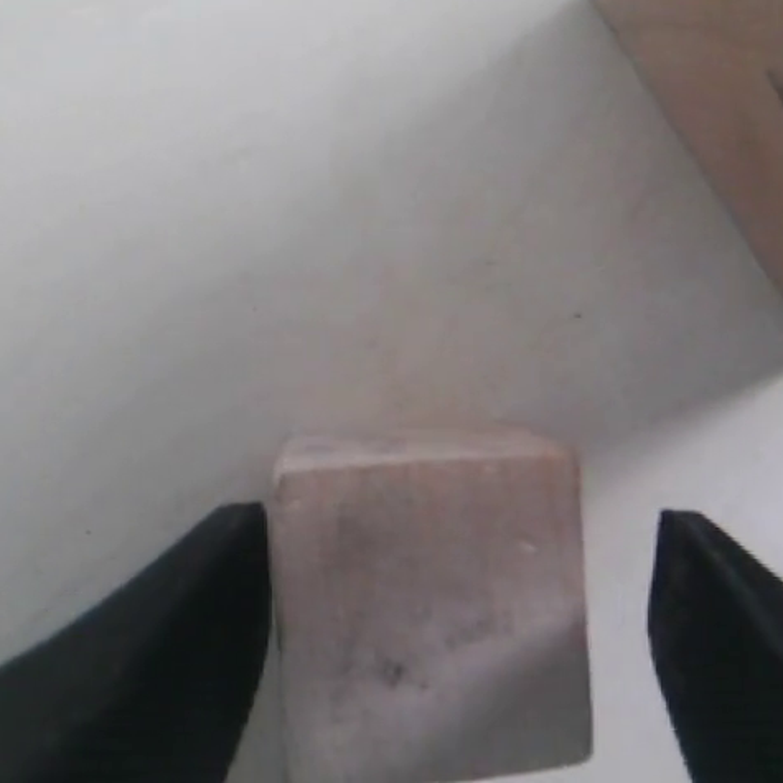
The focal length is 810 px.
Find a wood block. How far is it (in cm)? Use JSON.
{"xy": [426, 548], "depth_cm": 9.5}
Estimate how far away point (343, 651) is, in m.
0.09
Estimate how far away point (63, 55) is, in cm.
12.6
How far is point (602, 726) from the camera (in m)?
0.14
